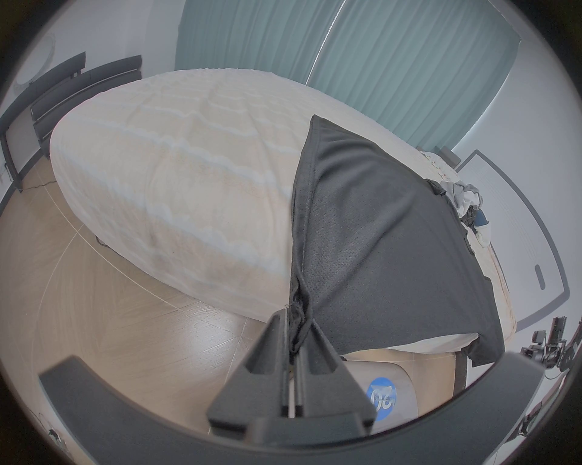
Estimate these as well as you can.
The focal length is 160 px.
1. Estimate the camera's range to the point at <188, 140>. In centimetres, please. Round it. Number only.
15
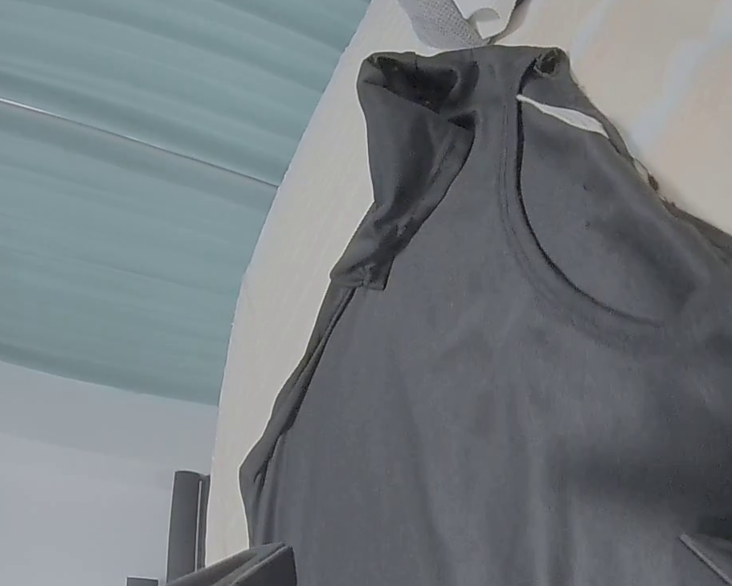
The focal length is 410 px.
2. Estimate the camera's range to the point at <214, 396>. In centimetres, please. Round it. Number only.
266
